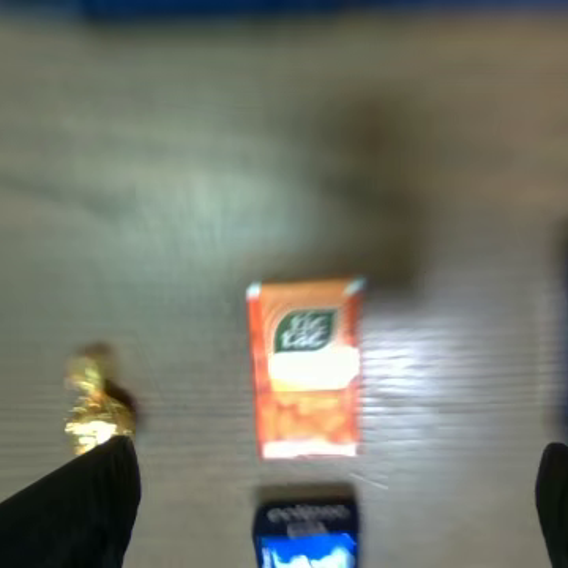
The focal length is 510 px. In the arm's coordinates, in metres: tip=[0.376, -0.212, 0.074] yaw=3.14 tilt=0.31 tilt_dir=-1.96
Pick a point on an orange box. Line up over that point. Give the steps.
Orange box: at (303, 366)
Going straight down, the gripper lands at: (316, 361)
Gap right in the picture ≈ -0.004 m
Gap up in the picture ≈ -0.002 m
Picture right, in the arm's axes = (cos(yaw), sin(yaw)) = (cos(3.14), sin(3.14)) = (-1.000, 0.002)
Picture up, in the arm's axes = (-sin(yaw), cos(yaw)) = (-0.002, -1.000)
Move = gap right · picture right + gap up · picture up = -0.004 · (-1.000, 0.002) + (-0.002) · (-0.002, -1.000) = (0.004, 0.002) m
Goal = tip + move = (0.376, -0.212) + (0.004, 0.002) = (0.380, -0.210) m
Length of the move = √(0.004² + 0.002²) = 0.004 m
Lined up before moving (within 0.02 m)? 0.004 < 0.02, so yes
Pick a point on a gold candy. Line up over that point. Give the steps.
Gold candy: at (92, 399)
Going straight down, the gripper lands at: (316, 361)
Gap right in the picture ≈ -0.079 m
Gap up in the picture ≈ -0.018 m
Picture right, in the arm's axes = (cos(yaw), sin(yaw)) = (cos(3.14), sin(3.14)) = (-1.000, 0.002)
Picture up, in the arm's axes = (-sin(yaw), cos(yaw)) = (-0.002, -1.000)
Move = gap right · picture right + gap up · picture up = -0.079 · (-1.000, 0.002) + (-0.018) · (-0.002, -1.000) = (0.079, 0.018) m
Goal = tip + move = (0.376, -0.212) + (0.079, 0.018) = (0.455, -0.194) m
Length of the move = √(0.079² + 0.018²) = 0.081 m
Lined up before moving (within 0.02 m)? 0.081 ≥ 0.02, so no
